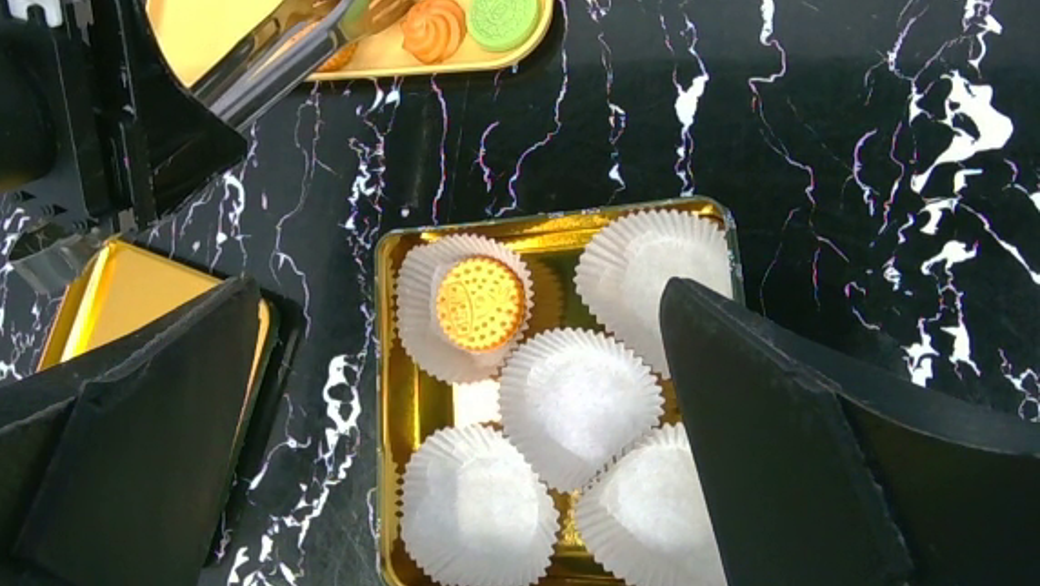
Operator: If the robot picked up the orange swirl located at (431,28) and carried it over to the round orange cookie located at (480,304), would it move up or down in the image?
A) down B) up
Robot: A
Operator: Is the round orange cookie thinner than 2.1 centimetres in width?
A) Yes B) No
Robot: B
